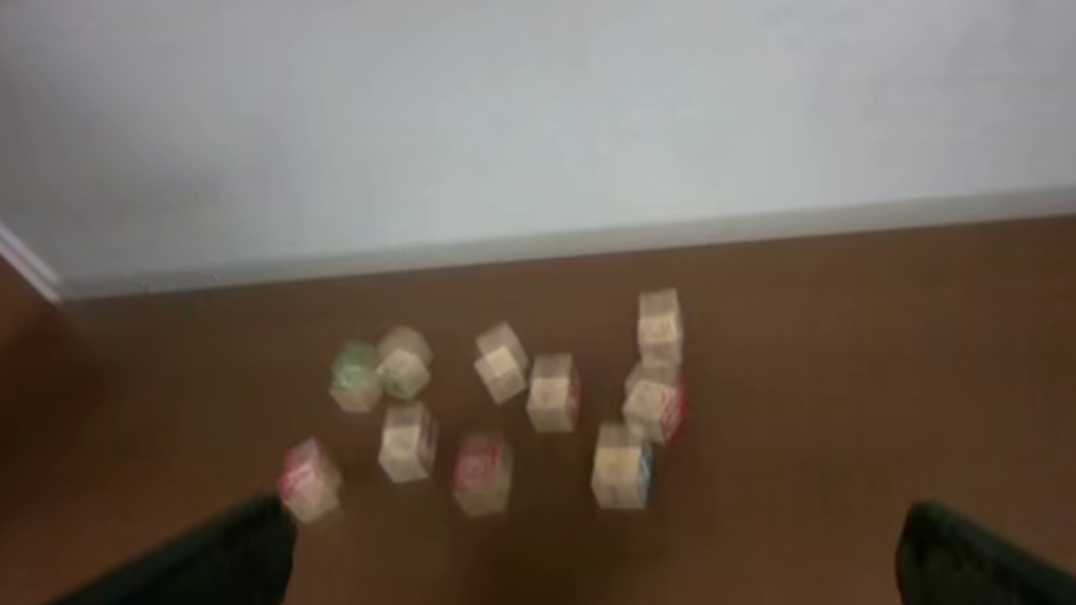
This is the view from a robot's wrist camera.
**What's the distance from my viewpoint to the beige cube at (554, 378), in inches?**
18.8 in.

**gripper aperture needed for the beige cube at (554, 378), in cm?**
3.7 cm.

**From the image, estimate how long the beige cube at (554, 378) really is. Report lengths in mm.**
58 mm.

